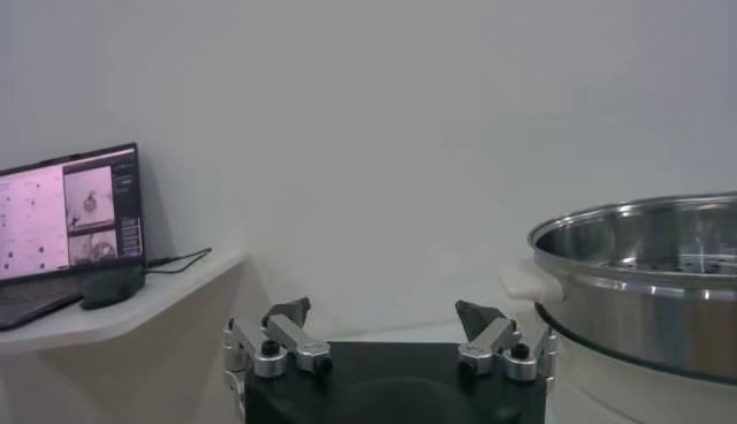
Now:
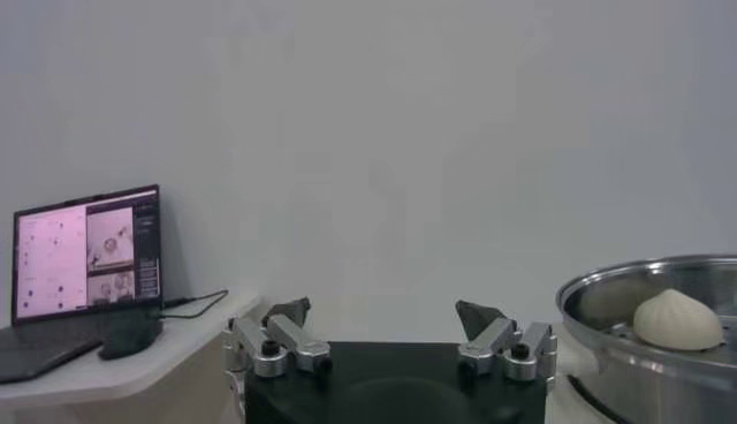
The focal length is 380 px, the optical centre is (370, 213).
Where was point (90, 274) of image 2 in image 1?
[70, 235]
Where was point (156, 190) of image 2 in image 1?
[134, 148]
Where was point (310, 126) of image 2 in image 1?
[290, 80]
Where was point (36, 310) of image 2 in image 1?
[17, 271]
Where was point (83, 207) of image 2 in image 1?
[59, 167]
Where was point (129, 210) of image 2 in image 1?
[107, 169]
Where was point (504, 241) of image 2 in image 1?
[485, 194]
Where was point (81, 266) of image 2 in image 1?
[61, 227]
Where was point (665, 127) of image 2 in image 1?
[643, 77]
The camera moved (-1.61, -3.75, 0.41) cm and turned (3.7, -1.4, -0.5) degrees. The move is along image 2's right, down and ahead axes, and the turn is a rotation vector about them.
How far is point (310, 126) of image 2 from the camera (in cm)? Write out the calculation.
Same point in image 1: (290, 80)
Lens distortion: small
With the camera's turn undone = (290, 80) rotated by (-3.7, 1.4, 0.5) degrees = (302, 107)
Parallax in y = 107 - 126 = -19 px
Pixels from centre = 107 - 213 = -106 px
Depth = (focal length × move down - pixels from centre × move ahead) / parallax = (380 × (-3.75) - (-106) × 0.41) / (-19) = (-1425 - (-43.46)) / (-19) = -1381.54 / (-19) = 72.7 cm
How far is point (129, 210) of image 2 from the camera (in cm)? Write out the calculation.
Same point in image 1: (107, 169)
Lens distortion: small
With the camera's turn undone = (107, 169) rotated by (-3.7, 1.4, 0.5) degrees = (122, 192)
Parallax in y = 192 - 210 = -18 px
Pixels from centre = 192 - 213 = -21 px
Depth = (focal length × move down - pixels from centre × move ahead) / parallax = (380 × (-3.75) - (-21) × 0.41) / (-18) = (-1425 - (-8.61)) / (-18) = -1416.39 / (-18) = 78.7 cm
